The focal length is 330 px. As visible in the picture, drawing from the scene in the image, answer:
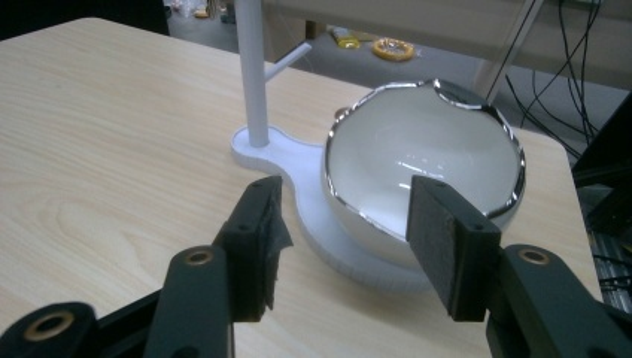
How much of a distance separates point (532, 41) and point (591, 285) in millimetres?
1374

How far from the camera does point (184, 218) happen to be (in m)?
0.271

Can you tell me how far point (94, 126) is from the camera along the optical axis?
35.5 cm

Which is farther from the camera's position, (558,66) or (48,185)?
(558,66)

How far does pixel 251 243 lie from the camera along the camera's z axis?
7.1 centimetres

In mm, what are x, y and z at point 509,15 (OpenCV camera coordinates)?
(756, -637, 1256)

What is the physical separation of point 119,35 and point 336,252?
0.539m

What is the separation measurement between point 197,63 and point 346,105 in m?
0.234

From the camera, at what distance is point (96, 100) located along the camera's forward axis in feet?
1.285

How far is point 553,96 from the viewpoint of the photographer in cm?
180.7

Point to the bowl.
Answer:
(422, 170)

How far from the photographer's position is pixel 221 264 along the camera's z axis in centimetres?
6.4

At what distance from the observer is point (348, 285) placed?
23.8 cm

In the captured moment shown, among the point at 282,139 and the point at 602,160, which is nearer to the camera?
the point at 282,139

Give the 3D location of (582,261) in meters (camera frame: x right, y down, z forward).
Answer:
(0.222, 0.069, 0.268)

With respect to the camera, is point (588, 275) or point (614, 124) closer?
point (588, 275)

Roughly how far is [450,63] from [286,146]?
2196mm

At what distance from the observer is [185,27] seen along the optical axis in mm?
2250
